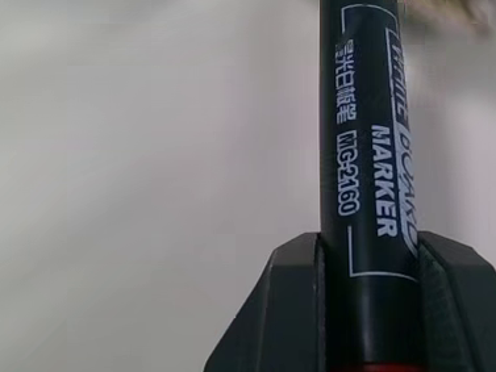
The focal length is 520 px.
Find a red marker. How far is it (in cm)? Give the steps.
Position in the image: (369, 147)
Edge pixels: (319, 158), (409, 154)
Apparent span = sqrt((409 - 319)^2 + (158 - 154)^2) = 90 px
Real span ≈ 1.6 cm
Depth = focal length * real span / apparent span = 520 * 1.6 / 90 = 9.2 cm
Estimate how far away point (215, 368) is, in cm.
6.3
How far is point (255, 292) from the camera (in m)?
0.074
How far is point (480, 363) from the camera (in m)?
0.062
